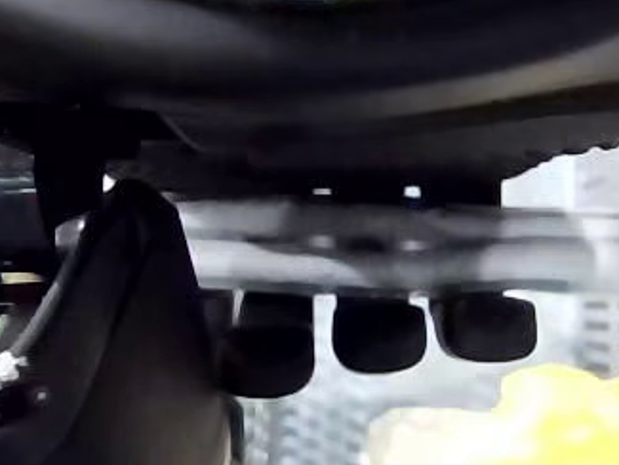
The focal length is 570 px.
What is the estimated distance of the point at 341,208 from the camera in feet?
0.33

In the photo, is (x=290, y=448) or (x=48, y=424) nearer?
(x=48, y=424)

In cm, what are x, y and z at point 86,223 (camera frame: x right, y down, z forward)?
(-2.4, -0.1, 6.0)

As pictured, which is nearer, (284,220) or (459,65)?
(459,65)

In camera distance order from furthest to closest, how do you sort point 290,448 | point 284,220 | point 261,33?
1. point 290,448
2. point 284,220
3. point 261,33

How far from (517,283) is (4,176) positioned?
85 millimetres

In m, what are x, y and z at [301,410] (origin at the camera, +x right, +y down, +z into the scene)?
(-0.004, 0.099, 0.315)

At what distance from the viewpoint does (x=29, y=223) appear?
5.8 centimetres

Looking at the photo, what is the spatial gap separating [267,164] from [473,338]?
0.07m

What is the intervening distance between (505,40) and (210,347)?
0.07m

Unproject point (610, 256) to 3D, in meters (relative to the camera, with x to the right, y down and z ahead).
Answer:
(0.052, 0.004, 0.105)

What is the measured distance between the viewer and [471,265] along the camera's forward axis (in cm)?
10.0

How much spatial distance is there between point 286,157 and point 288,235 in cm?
3.5

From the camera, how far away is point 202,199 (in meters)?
0.10

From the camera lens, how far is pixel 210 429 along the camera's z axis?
0.09 metres

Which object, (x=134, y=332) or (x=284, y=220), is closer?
(x=134, y=332)

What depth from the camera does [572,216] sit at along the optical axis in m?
0.10

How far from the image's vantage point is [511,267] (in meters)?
0.10

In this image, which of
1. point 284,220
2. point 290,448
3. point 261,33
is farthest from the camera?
point 290,448

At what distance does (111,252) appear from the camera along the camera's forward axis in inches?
2.42

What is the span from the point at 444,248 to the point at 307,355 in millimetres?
33

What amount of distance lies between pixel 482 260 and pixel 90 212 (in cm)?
6.6

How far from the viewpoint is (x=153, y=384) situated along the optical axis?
2.73 inches
